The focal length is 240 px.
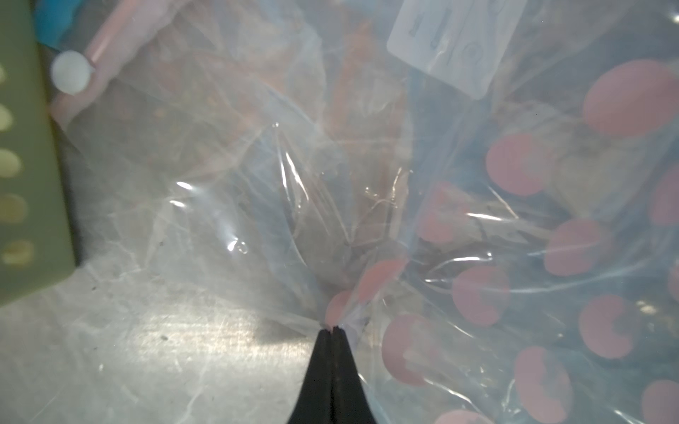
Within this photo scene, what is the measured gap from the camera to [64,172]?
103mm

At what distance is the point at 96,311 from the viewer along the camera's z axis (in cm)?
10.9

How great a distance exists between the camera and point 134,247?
108 mm

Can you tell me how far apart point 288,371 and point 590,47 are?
215 mm

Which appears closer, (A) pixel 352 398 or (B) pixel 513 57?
(A) pixel 352 398

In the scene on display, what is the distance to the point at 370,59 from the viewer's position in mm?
110

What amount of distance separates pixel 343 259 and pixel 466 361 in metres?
0.08

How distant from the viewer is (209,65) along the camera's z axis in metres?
0.10

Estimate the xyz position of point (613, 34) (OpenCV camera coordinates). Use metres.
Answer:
(0.143, -0.081, 0.120)

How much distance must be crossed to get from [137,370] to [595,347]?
0.747 feet

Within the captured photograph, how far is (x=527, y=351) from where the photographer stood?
122 millimetres

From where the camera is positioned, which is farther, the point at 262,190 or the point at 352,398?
the point at 262,190

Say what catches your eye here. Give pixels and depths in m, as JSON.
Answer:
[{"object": "white slider", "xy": [71, 77], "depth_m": 0.100}]

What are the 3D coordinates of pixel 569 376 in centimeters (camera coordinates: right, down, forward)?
(12.3, 8.2, 12.3)

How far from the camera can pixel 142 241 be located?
0.11 m

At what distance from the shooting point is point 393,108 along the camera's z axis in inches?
4.41

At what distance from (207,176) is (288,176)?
3.6cm
